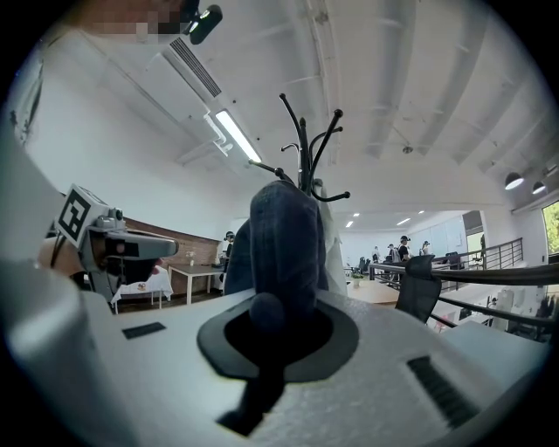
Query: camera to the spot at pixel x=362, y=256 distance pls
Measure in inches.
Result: 172.0 inches.
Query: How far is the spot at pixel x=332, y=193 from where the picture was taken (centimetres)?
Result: 303.8 centimetres.
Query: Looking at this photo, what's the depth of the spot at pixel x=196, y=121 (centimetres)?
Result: 144.5 centimetres.
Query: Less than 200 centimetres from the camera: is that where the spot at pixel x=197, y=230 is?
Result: No.
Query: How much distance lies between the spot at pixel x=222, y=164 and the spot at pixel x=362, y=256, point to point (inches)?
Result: 213.4 inches.
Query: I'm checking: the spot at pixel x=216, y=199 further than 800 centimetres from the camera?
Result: No.
